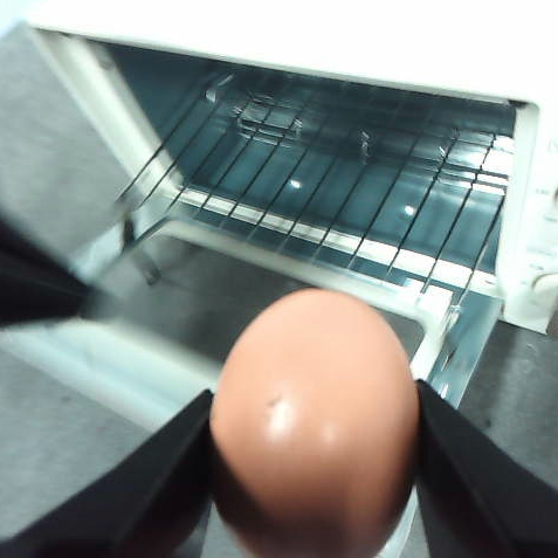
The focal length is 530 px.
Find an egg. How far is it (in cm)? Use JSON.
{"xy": [316, 406], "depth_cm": 8.9}
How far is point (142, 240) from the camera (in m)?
0.47
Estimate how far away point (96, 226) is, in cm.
49.5
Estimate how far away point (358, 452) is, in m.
0.09
